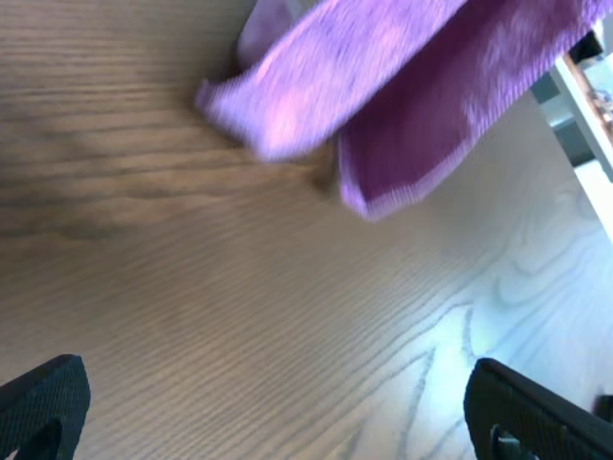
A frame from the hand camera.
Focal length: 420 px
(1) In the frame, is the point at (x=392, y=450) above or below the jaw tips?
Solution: below
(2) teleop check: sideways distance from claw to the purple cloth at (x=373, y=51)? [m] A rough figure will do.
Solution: right: 0.05 m
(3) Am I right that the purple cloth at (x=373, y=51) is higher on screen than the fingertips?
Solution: yes
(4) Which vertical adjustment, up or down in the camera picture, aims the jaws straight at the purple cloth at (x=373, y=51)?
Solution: up
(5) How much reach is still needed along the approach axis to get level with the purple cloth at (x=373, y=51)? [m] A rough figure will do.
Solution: roughly 0.17 m
